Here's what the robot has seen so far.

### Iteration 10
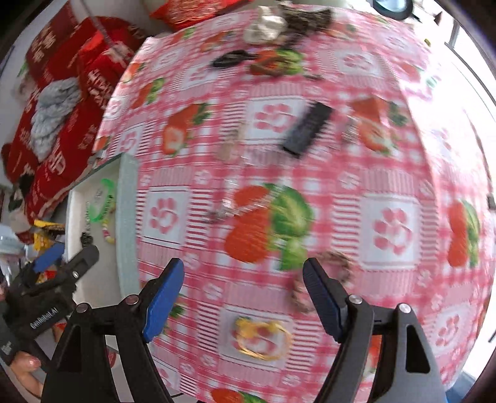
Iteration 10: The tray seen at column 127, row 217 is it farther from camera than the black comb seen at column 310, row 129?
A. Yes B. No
A

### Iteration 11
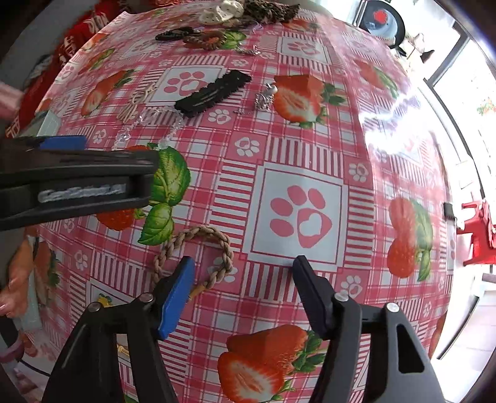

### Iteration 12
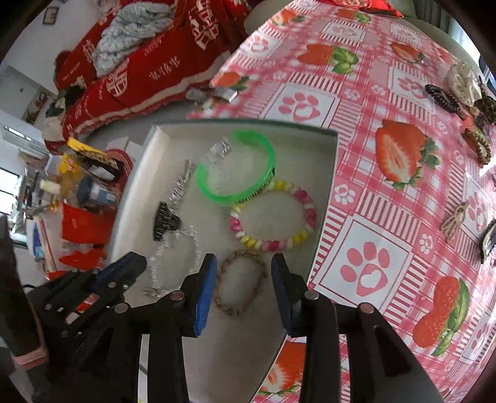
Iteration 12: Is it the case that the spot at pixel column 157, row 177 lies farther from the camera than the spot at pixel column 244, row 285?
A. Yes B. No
A

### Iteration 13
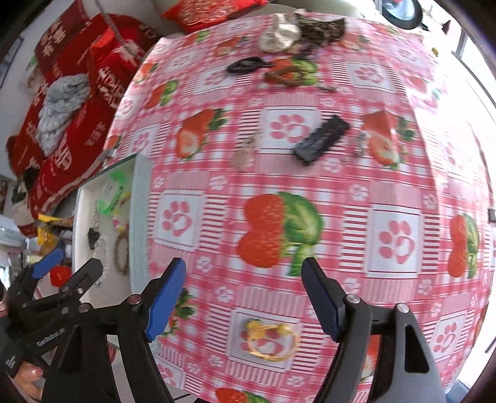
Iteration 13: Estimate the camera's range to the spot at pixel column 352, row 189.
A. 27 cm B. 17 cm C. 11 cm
B
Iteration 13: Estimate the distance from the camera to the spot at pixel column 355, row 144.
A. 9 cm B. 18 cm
B
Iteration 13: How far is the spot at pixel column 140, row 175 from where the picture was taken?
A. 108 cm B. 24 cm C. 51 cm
B
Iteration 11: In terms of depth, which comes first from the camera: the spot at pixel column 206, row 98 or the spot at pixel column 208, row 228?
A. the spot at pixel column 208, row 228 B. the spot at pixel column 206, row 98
A
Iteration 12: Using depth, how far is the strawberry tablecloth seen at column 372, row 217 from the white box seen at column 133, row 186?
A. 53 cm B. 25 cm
B
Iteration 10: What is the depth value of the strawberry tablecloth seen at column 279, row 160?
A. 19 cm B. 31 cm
A
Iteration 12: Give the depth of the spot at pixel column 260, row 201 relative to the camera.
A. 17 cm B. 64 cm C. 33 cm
A
